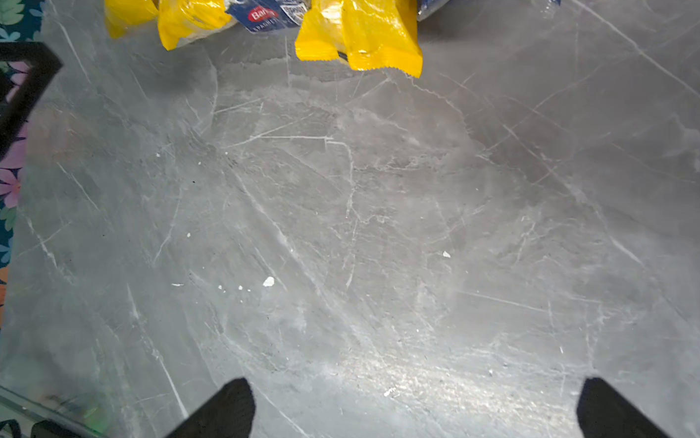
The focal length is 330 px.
Query: The spot at (x=615, y=210) is how far from the camera?
Result: About 19.2cm
Query: Distance of the spot at (x=308, y=188) from the lens?
Result: About 32.2cm
Query: From where this photo was taken, how far away is the spot at (x=114, y=106)?
Result: About 48.7cm
Query: Would the spot at (x=658, y=375) be more than 35cm from the camera in this shot?
Result: No
